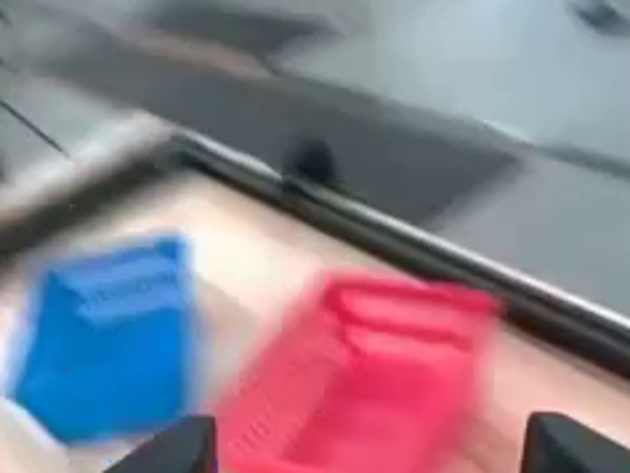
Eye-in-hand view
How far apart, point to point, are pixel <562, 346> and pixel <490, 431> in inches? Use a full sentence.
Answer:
Measured in 3D, the distance from pixel <562, 346> to pixel <490, 431> is 3.4 inches.
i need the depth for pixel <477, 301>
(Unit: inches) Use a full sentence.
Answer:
The scene depth at pixel <477, 301> is 19.5 inches.
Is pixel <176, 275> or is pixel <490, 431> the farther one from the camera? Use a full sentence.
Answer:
Depth comparison of pixel <176, 275> and pixel <490, 431>: the farther is pixel <176, 275>.
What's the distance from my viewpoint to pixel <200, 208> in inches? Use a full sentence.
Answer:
The scene depth at pixel <200, 208> is 33.4 inches.
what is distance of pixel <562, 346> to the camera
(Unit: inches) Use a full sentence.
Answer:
Measured from the camera, pixel <562, 346> is 21.5 inches away.
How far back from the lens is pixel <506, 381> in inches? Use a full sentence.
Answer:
Pixel <506, 381> is at a depth of 21.0 inches.
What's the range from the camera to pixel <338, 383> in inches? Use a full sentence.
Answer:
The picture puts pixel <338, 383> at a depth of 21.4 inches.
